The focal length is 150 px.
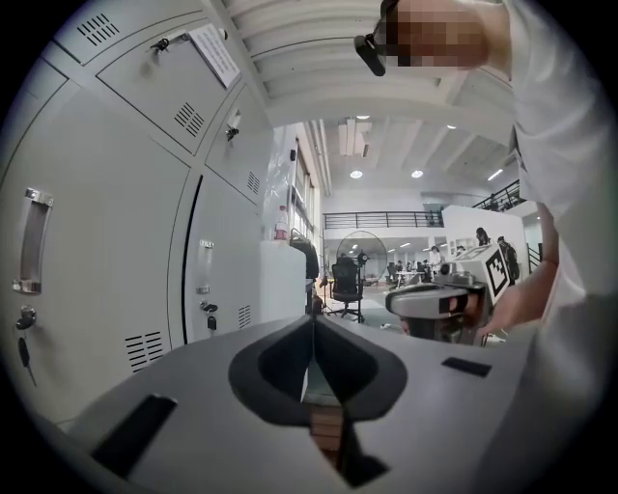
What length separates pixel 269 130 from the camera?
0.564 meters

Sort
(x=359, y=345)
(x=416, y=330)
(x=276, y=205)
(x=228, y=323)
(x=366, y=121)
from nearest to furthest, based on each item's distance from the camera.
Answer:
(x=359, y=345)
(x=416, y=330)
(x=228, y=323)
(x=276, y=205)
(x=366, y=121)

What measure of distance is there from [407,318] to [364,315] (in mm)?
2678

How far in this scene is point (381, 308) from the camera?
2.744 m

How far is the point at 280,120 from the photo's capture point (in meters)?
1.189

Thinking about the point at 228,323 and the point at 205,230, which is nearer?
the point at 205,230

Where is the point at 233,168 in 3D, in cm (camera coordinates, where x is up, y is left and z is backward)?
(22.1, 22.3, -35.9)

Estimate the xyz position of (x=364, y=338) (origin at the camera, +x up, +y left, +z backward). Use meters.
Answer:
(-0.050, -0.028, -0.068)

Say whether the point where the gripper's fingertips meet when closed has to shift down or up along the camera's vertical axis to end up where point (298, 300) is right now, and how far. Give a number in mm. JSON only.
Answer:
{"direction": "down", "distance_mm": 264}

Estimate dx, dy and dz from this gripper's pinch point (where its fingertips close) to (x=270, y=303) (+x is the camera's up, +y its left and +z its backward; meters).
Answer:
(-0.161, 0.157, -0.395)

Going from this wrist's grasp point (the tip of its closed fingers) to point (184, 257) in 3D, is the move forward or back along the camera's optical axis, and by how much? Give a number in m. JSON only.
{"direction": "forward", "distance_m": 0.116}

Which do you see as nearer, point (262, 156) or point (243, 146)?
point (243, 146)

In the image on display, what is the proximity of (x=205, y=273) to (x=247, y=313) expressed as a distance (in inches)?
8.39

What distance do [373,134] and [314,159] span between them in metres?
2.051

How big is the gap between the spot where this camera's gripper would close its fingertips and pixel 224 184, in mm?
385

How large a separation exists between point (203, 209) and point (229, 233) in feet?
0.327

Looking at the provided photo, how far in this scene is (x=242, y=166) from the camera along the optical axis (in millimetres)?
402

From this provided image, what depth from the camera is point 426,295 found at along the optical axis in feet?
0.469

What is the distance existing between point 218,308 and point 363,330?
1.140ft

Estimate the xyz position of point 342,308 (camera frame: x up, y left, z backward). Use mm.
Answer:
(-1212, -593, -2645)

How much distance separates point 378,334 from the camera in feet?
0.230

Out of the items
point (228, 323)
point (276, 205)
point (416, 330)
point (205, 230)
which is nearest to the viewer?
point (416, 330)

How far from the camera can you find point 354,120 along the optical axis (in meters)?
3.284

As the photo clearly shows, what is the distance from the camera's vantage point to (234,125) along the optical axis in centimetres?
33.2

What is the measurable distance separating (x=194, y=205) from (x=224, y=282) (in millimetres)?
194

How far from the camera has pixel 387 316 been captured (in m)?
2.238

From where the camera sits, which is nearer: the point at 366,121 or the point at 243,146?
the point at 243,146
